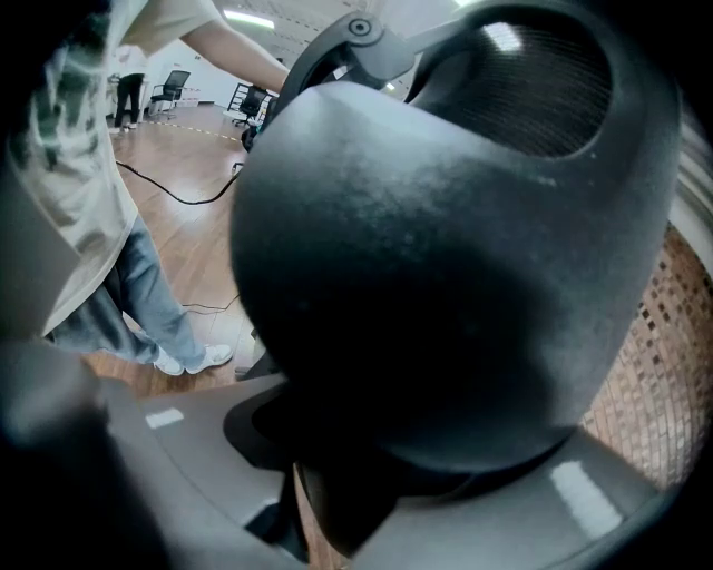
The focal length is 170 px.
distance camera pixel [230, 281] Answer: 0.987 m.
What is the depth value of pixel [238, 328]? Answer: 0.886 m.
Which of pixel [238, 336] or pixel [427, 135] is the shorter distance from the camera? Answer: Pixel [427, 135].
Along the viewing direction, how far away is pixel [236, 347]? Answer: 0.815 m.
